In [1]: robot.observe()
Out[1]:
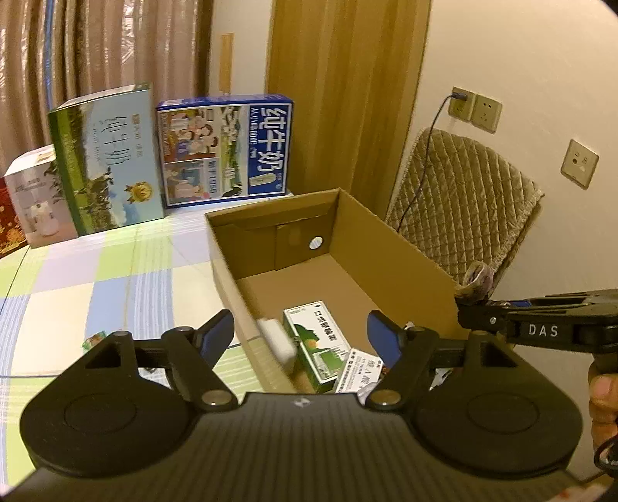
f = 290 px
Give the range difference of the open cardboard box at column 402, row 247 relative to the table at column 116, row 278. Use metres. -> -0.06 meters
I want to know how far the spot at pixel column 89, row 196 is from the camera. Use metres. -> 0.45 meters
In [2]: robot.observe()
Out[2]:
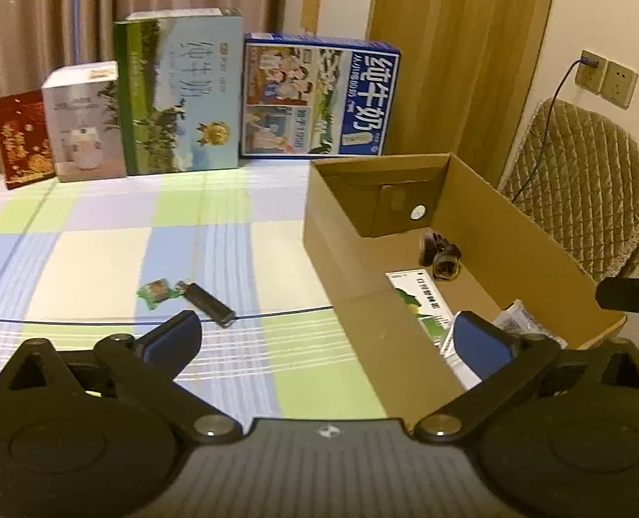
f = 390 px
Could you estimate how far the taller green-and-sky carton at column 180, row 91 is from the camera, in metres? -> 0.55 meters
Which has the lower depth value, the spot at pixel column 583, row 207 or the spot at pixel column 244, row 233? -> the spot at pixel column 244, row 233
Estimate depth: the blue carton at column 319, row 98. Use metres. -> 0.66 meters
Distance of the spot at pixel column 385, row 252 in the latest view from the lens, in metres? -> 0.54 meters
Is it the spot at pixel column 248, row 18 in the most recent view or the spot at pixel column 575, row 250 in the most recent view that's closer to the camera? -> the spot at pixel column 575, row 250 in the most recent view
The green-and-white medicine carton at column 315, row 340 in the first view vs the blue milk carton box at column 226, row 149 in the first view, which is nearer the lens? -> the green-and-white medicine carton
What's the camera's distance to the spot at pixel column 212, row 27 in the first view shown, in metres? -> 1.00 meters
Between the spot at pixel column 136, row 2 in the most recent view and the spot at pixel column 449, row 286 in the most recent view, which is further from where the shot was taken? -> the spot at pixel column 136, row 2 in the most recent view
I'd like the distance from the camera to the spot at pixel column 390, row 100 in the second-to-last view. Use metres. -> 0.78 meters
